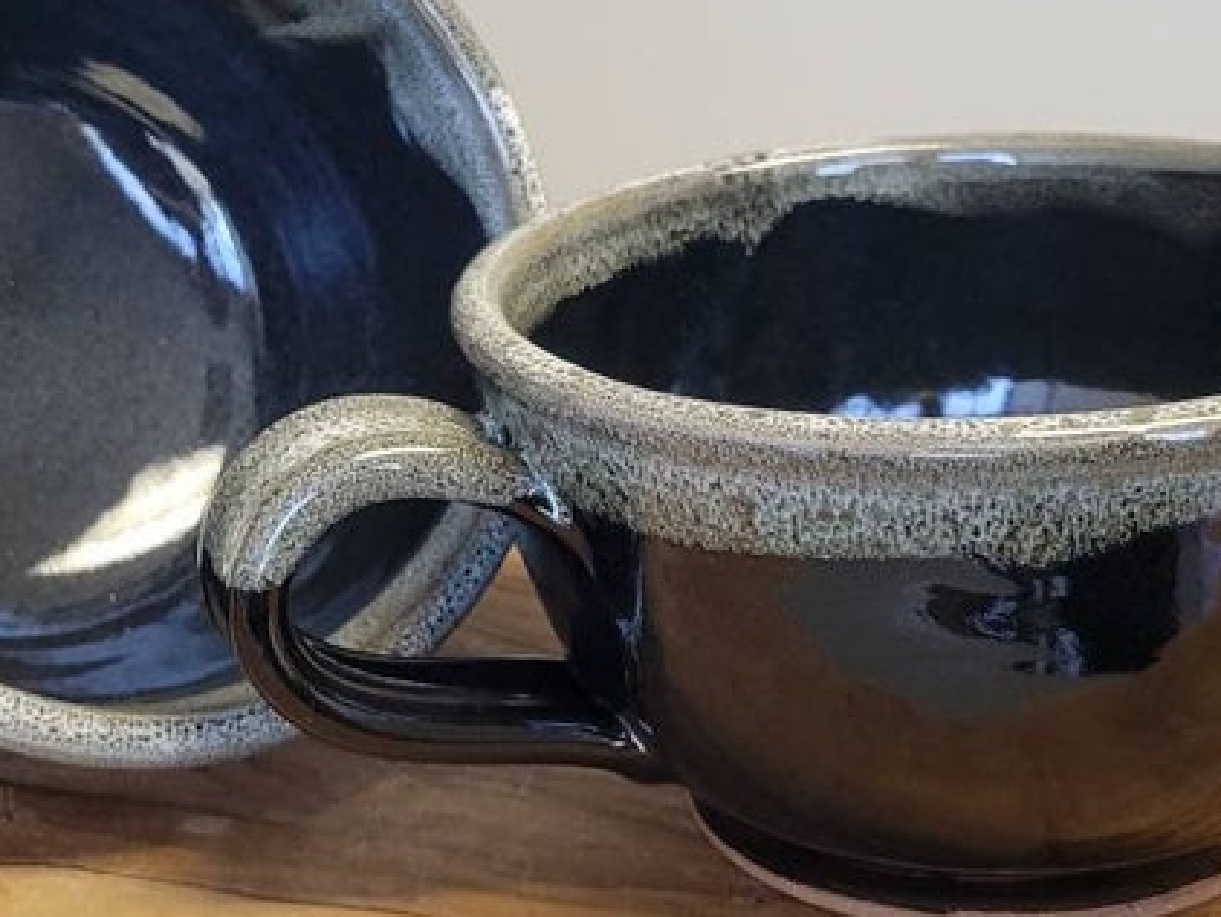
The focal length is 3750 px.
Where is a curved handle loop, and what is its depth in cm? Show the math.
Pixel: (394, 687)
Edge pixels: (256, 444), (643, 779)
Apparent size = √((643 - 256)² + (779 - 444)²) = 512 px
Real size ≈ 6.3 cm
Distance from the camera = focal length × real size / apparent size = 3750 × 6.3 / 512 = 46.1 cm
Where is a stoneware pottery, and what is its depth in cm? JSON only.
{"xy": [936, 510], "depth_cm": 42.7}
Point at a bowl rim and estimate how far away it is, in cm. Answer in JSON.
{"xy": [959, 438], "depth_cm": 42.1}
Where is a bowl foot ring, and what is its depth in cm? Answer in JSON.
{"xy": [988, 892], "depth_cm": 46.3}
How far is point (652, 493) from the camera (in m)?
0.45
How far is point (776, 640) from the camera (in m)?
0.45
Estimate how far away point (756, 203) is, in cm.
54.2
